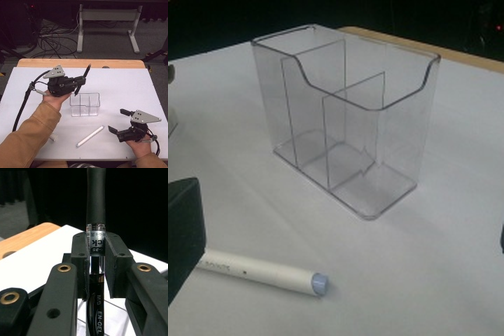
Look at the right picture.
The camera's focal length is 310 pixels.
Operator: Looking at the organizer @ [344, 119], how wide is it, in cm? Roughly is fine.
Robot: About 13 centimetres.
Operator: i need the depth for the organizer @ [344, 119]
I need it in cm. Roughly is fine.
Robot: About 18 centimetres from the camera.
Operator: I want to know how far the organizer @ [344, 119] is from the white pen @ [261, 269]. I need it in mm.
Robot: 100 millimetres or so.
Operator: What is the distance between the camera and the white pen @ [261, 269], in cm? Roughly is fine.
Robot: Looks like 18 centimetres.
